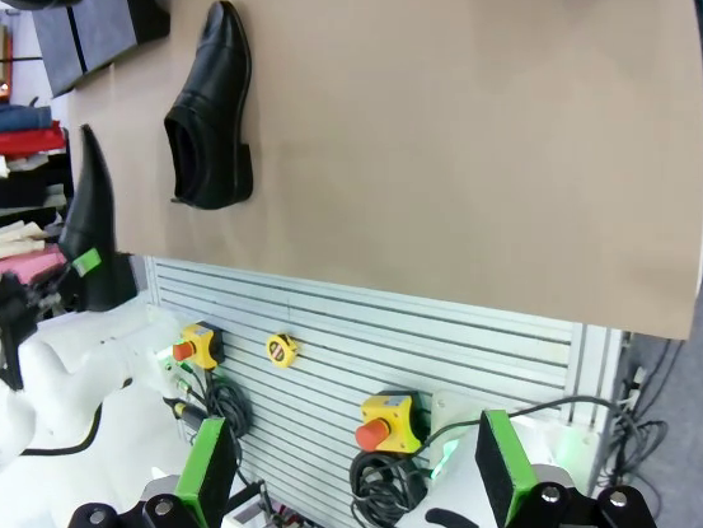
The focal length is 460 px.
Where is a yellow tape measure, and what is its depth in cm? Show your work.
Position in the image: (281, 350)
Edge pixels: (274, 335), (290, 366)
Size in pixels = √((290 - 274)² + (366 - 335)²) = 35 px
Physical size ≈ 6.2 cm
Depth = focal length × physical size / size in pixels = 460 × 6.2 / 35 = 81.5 cm
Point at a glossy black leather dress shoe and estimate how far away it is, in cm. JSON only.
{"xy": [202, 124], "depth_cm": 49.3}
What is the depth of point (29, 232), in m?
1.607
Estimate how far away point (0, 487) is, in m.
1.453
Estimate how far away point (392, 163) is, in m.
0.450
